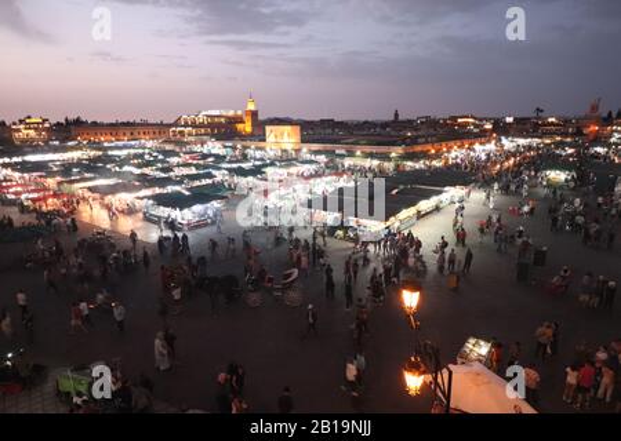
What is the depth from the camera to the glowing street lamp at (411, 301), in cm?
525.8
